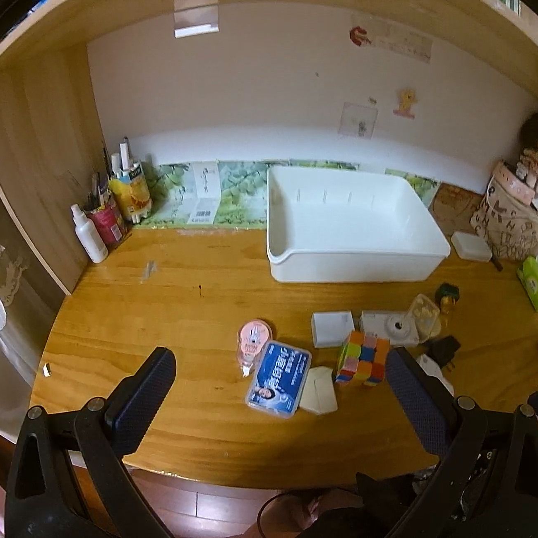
teleop here, will the white box at (332, 327) fit between the pads at 0.1 metres open? True or false? -> true
Which is nearer to us in this shot, the pink tape roller at (253, 339) or the cube at (362, 358)? Tell me briefly. -> The cube, by the look of it.
